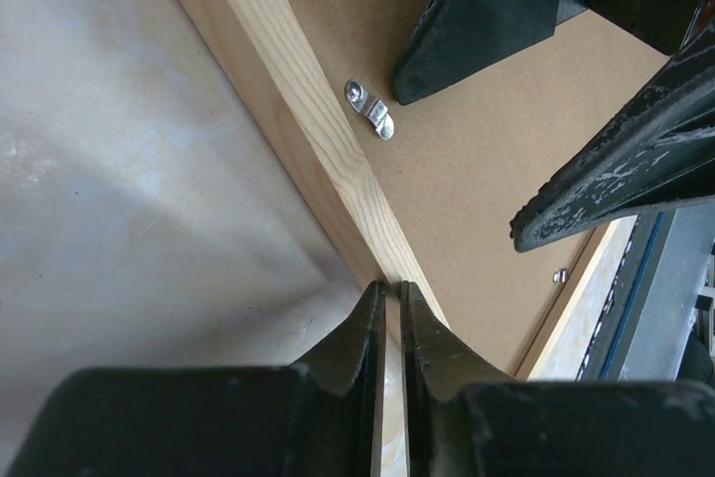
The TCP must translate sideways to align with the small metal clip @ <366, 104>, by 0.009 metres to the left.
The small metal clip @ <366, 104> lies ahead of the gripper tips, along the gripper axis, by 0.043 metres.
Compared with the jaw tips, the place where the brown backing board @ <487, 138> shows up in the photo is higher.
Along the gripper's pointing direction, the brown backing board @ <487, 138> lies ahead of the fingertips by 0.081 metres.
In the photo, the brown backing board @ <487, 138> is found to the right of the gripper.
